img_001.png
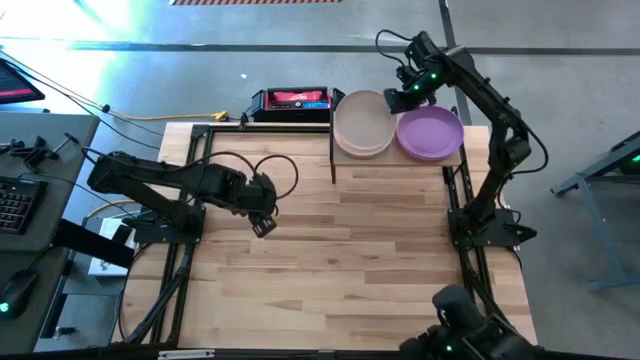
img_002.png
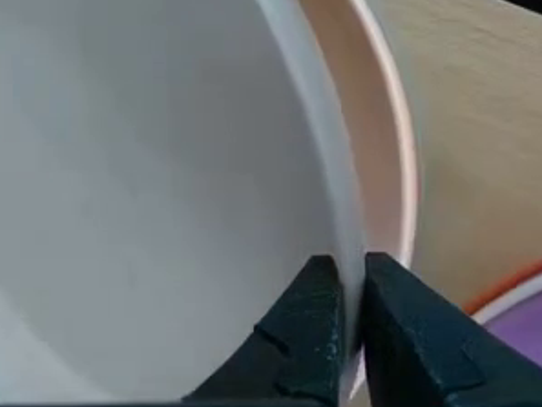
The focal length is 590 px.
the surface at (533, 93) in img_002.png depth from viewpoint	16.1 cm
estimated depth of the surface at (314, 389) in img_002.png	6.1 cm
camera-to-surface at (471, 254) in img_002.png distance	17.6 cm
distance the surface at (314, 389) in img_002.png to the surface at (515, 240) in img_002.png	12.8 cm
